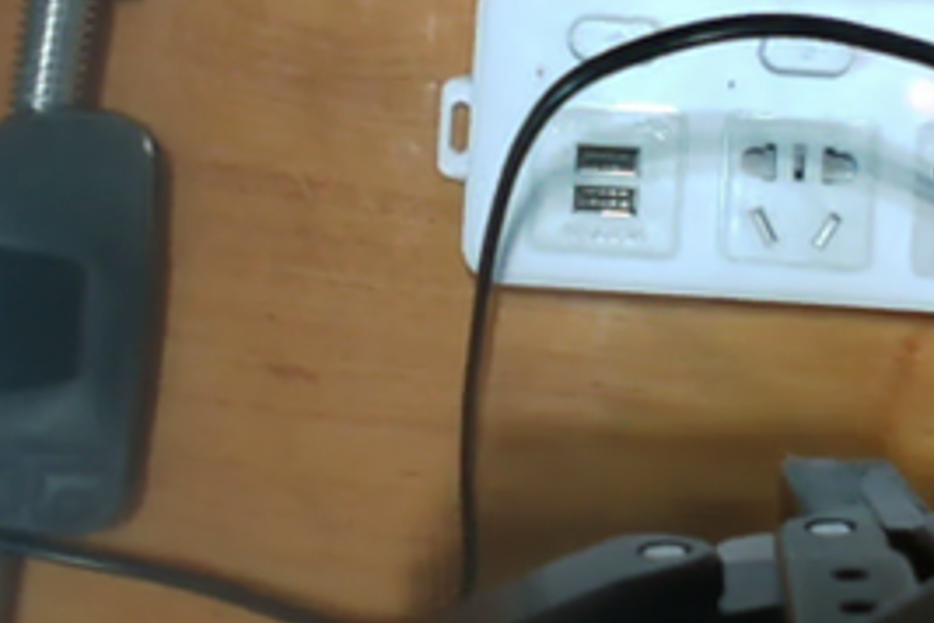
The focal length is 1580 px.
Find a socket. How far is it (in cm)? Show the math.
Pixel: (802, 162)
Opposite edges: (726, 189), (873, 196)
Apparent size = √((873 - 726)² + (196 - 189)²) = 147 px
True size ≈ 3.2 cm
Depth = focal length × true size / apparent size = 1580 × 3.2 / 147 = 34.4 cm
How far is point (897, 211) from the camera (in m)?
0.345
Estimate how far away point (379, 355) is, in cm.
37.6
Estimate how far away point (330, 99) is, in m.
0.379
